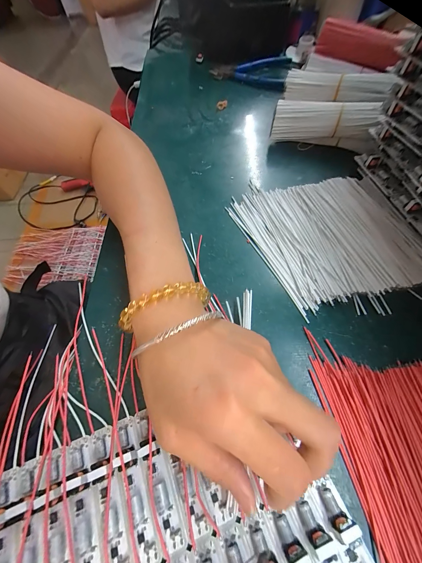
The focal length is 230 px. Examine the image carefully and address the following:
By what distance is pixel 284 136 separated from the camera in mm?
300

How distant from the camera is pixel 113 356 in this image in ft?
0.614

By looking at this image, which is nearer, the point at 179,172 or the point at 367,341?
the point at 367,341

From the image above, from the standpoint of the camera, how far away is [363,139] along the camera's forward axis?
0.267 meters

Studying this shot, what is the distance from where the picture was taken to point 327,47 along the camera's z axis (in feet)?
0.890

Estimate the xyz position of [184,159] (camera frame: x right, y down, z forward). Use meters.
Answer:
(-0.036, -0.162, 0.312)

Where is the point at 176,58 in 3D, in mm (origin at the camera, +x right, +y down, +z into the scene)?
(-85, -543, 572)

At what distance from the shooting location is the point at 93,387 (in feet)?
0.577

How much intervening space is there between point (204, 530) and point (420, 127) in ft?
1.074

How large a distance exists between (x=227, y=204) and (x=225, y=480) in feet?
0.795

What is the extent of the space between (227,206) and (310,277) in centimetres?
12.4

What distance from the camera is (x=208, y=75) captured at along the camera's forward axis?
1.490 feet

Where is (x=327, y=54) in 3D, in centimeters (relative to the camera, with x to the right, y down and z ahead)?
(13.8, -26.9, 27.8)

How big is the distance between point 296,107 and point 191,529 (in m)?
0.398

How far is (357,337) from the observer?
18.6 centimetres

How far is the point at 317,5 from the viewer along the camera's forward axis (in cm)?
30.4

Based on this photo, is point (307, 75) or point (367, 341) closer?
point (367, 341)

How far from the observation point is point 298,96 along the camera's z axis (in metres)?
0.279

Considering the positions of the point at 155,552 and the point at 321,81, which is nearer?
the point at 155,552

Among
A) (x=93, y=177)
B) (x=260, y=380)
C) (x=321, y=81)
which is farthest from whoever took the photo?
(x=321, y=81)

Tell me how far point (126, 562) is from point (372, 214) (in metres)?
0.324

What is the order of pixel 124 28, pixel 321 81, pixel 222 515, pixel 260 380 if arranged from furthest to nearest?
pixel 124 28
pixel 321 81
pixel 222 515
pixel 260 380

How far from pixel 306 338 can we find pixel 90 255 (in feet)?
1.933
